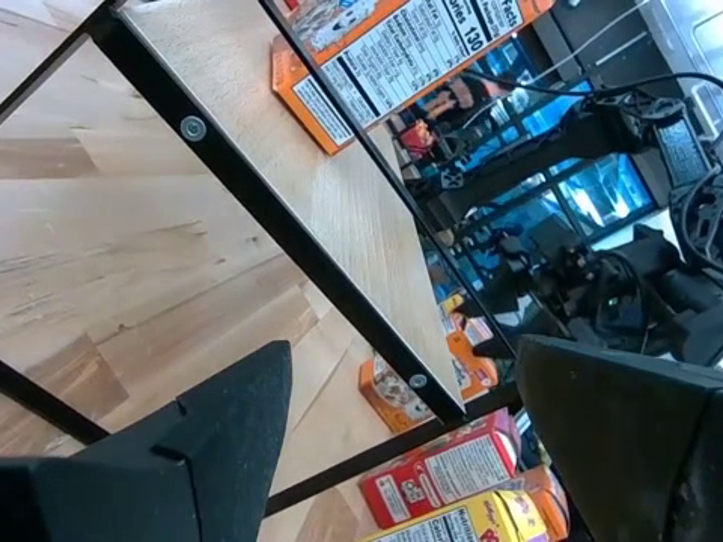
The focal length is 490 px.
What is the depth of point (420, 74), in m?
0.204
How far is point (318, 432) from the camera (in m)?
0.395
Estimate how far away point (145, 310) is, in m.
0.298
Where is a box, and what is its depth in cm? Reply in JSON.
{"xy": [464, 464], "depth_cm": 36.9}
